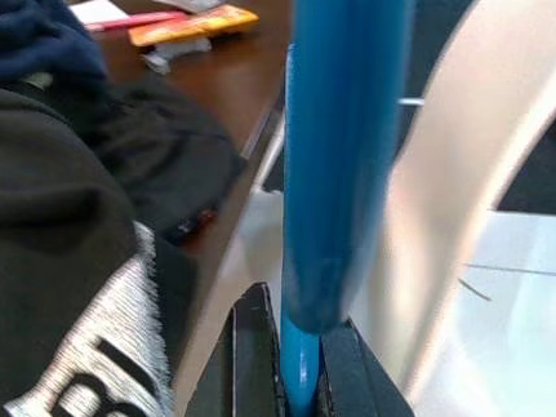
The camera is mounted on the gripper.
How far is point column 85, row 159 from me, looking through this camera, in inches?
9.7 in
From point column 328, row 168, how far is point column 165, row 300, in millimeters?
181 mm
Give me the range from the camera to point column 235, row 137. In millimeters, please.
368 mm
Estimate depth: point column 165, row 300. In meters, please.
0.228 m
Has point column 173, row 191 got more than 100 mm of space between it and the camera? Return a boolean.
true
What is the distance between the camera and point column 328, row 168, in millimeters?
61 mm
